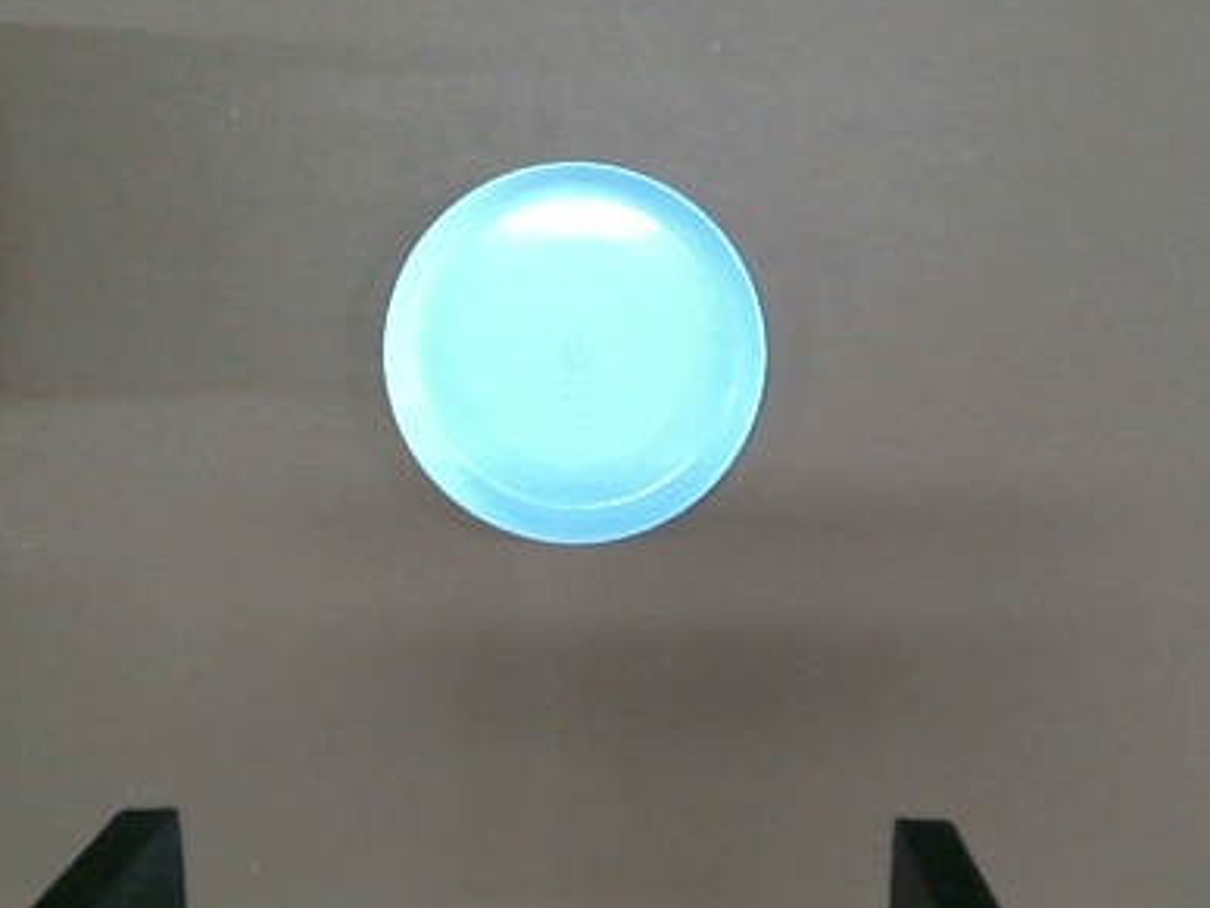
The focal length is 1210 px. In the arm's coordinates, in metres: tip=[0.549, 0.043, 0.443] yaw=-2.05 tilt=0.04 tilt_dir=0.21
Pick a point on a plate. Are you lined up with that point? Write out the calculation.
Plate: at (578, 351)
Where the gripper would land: (623, 457)
Offset right in the picture ~ -0.021 m
Offset up in the picture ~ 0.053 m
Picture right, in the arm's axes = (cos(yaw), sin(yaw)) = (cos(-2.05), sin(-2.05)) = (-0.461, -0.887)
Picture up, in the arm's axes = (-sin(yaw), cos(yaw)) = (0.887, -0.461)
Move = offset right * picture right + offset up * picture up = -0.021 * (-0.461, -0.887) + 0.053 * (0.887, -0.461) = (0.057, -0.006) m
New position = tip + move = (0.549, 0.043) + (0.057, -0.006) = (0.606, 0.037) m
Length of the move = sqrt(0.057**2 + (-0.006)**2) = 0.057 m
Lined up (within 0.02 m)? 0.057 >= 0.02, so no
